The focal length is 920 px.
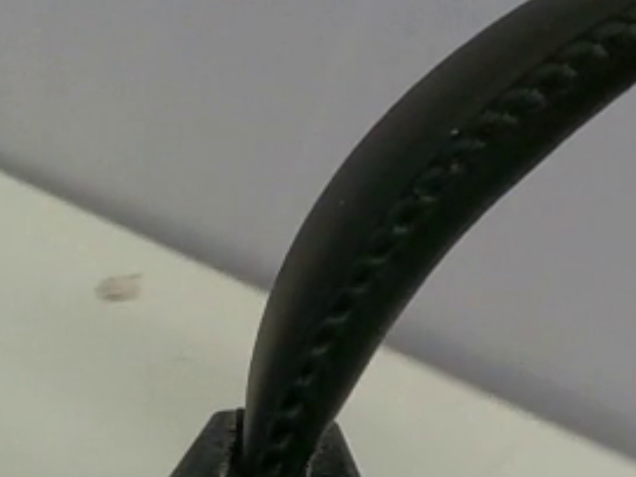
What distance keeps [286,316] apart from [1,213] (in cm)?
58.2

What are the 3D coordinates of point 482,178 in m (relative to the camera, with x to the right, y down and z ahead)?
(0.018, -0.006, 0.099)

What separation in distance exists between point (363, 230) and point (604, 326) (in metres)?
0.524

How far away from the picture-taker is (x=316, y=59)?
0.537 m

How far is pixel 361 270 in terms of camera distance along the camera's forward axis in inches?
3.95

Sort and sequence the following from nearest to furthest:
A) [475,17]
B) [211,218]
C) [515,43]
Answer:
[515,43], [475,17], [211,218]

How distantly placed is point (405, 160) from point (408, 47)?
425 mm

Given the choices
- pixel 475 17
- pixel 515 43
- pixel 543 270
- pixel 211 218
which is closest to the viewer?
pixel 515 43

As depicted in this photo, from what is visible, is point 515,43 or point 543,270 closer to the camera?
point 515,43

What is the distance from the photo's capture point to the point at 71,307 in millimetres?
607

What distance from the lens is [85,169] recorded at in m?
0.650

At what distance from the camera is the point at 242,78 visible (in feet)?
1.842

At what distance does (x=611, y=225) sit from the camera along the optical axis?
0.541 metres

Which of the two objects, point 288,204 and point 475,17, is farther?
point 288,204

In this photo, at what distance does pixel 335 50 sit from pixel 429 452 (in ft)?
0.875

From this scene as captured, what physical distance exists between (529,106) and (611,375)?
55.5 cm

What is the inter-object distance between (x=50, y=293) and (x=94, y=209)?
0.087m

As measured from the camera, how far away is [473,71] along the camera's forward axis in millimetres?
103

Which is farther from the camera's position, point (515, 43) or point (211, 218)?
point (211, 218)

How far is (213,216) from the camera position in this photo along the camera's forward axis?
25.21 inches

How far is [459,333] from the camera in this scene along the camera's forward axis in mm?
634

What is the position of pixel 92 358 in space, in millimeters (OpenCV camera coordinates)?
(-145, 78, 583)

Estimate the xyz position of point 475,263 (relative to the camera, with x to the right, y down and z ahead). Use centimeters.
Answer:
(10.1, 1.7, 59.3)
